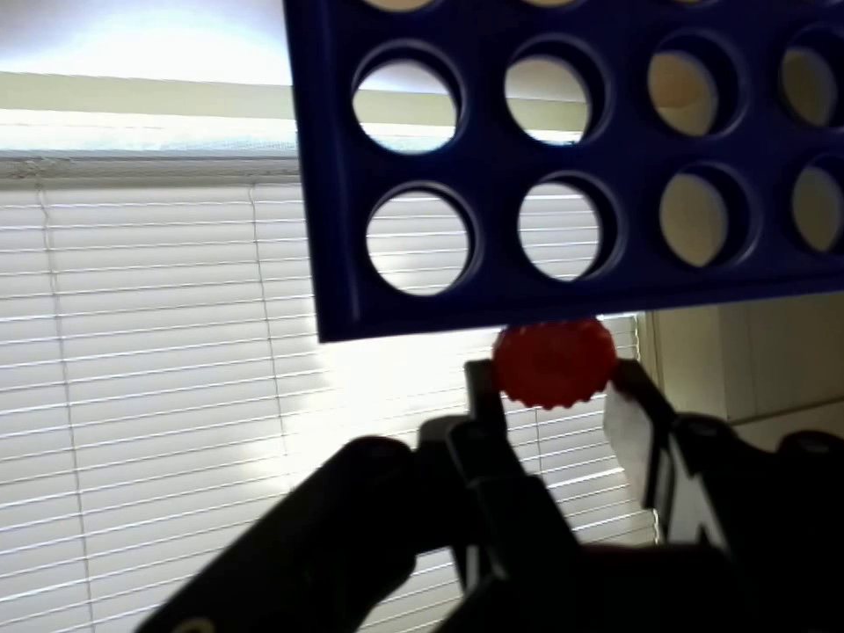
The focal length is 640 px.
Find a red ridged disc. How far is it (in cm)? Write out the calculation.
Location: (552, 363)
Edge pixels: (493, 371), (617, 359)
Apparent size = sqrt((617 - 493)**2 + (371 - 359)**2) = 125 px
Real size ~ 3.1 cm
Distance from the camera = focal length * real size / apparent size = 640 * 3.1 / 125 = 15.9 cm
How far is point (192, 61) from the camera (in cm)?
59.8
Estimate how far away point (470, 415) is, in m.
0.140
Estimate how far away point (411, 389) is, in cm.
77.6
